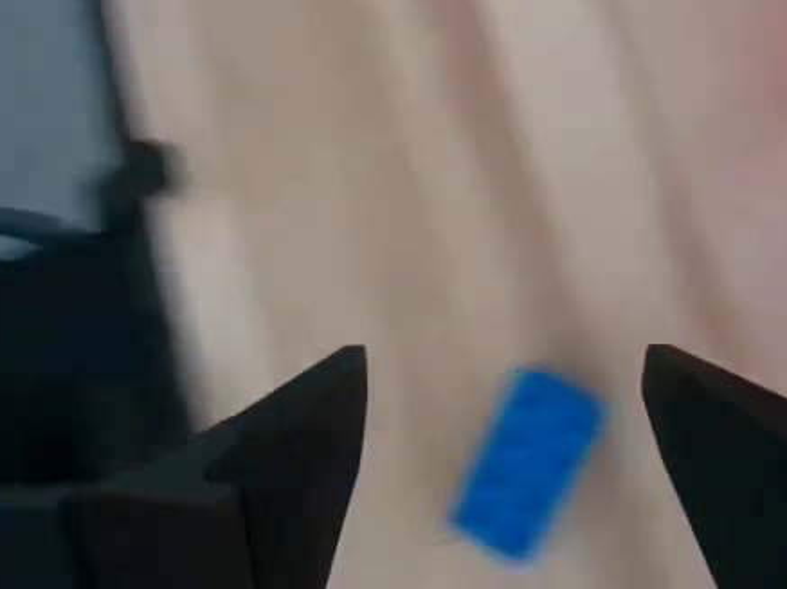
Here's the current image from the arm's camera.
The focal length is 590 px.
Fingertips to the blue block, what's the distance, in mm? 100
